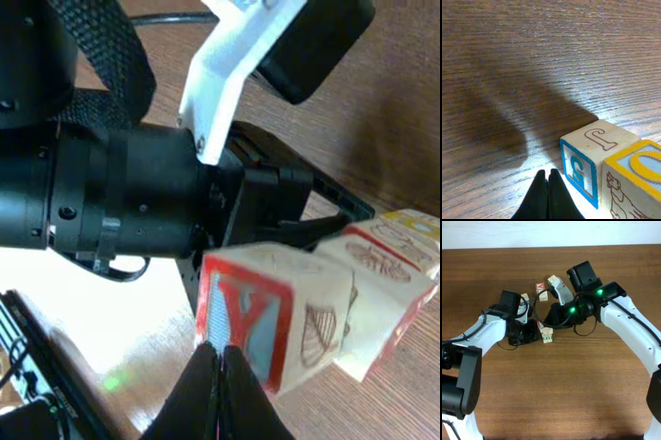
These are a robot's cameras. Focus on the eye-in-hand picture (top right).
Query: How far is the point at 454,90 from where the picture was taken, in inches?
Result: I'd say 3.0 inches.
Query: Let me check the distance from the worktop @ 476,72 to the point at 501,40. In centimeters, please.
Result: Straight line: 1.6 centimeters.
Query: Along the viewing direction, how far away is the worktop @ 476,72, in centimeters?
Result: Estimated at 7.8 centimeters.
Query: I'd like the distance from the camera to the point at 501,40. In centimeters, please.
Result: 8.0 centimeters.
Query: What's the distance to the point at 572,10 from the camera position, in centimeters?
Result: 9.2 centimeters.
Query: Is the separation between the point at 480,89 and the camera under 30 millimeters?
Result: no
